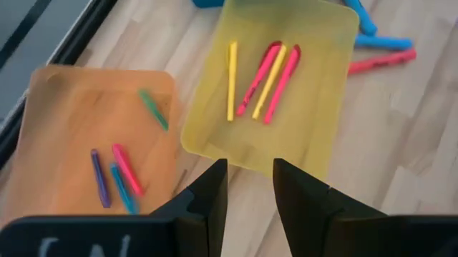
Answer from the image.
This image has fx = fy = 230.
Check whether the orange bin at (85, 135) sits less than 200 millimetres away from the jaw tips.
nope
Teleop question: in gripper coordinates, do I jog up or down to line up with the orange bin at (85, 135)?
down
